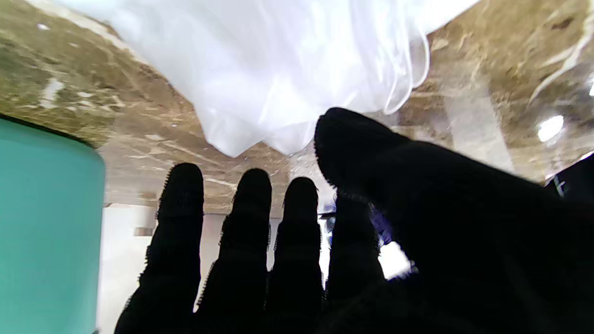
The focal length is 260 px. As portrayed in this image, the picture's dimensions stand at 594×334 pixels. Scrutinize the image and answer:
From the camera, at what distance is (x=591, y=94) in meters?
0.193

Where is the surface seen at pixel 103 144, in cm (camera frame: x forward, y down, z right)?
(22.1, -1.9, -16.6)

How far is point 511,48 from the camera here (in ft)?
0.467

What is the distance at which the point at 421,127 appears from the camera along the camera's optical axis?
0.235 m

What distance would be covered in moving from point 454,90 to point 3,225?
29.3 cm

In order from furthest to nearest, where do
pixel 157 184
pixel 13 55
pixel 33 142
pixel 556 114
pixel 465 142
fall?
pixel 157 184
pixel 465 142
pixel 556 114
pixel 33 142
pixel 13 55

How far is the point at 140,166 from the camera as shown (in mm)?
287

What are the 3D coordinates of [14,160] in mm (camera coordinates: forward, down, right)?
(158, -4, -177)

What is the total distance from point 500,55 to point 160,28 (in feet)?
0.573

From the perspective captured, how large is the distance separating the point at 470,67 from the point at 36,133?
0.282m

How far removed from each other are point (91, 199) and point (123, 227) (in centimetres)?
44.5

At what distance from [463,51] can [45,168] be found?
0.883 feet

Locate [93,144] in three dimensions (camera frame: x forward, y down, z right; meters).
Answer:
(0.219, -0.019, -0.174)

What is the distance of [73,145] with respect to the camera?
193 millimetres

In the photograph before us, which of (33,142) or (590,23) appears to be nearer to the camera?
(590,23)

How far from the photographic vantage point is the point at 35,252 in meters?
0.157

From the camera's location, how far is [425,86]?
172mm

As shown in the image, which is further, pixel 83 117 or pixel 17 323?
pixel 83 117

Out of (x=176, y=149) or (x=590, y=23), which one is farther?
(x=176, y=149)

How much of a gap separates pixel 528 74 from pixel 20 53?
0.912 feet

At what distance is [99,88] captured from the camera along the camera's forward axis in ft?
0.485

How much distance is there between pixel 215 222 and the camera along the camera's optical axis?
0.772m

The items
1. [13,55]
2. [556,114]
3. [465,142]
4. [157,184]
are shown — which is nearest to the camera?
[13,55]
